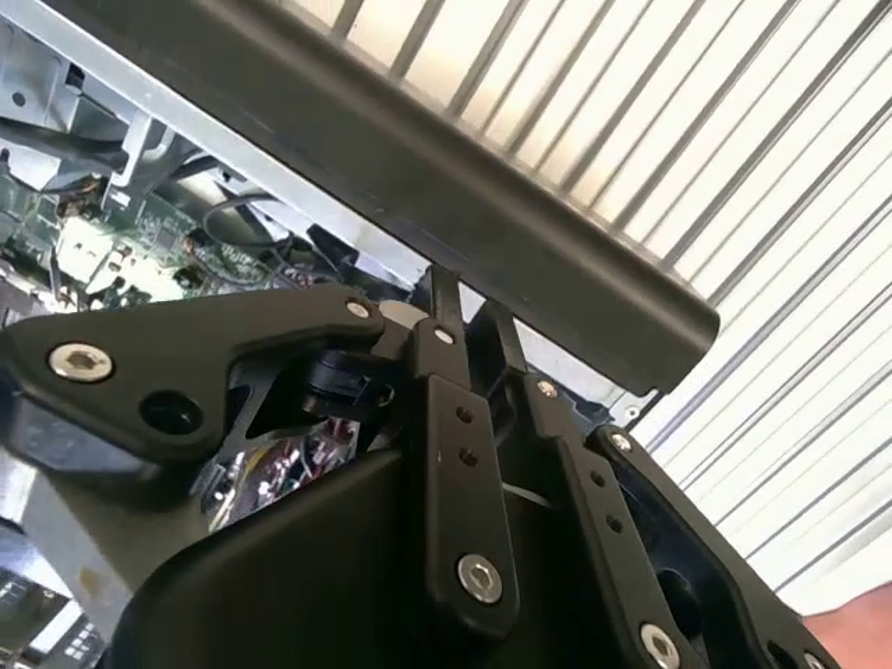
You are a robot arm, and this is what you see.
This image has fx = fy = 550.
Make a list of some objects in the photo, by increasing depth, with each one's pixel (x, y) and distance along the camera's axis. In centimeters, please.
- black metal bar: [283, 85], 16.9 cm
- black cable: [208, 162], 23.4 cm
- black cable: [102, 156], 26.2 cm
- black metal bar: [506, 25], 29.9 cm
- black metal bar: [414, 45], 30.7 cm
- black metal bar: [516, 141], 32.4 cm
- black metal bar: [579, 169], 32.7 cm
- black metal bar: [623, 219], 33.5 cm
- black cable: [206, 225], 34.8 cm

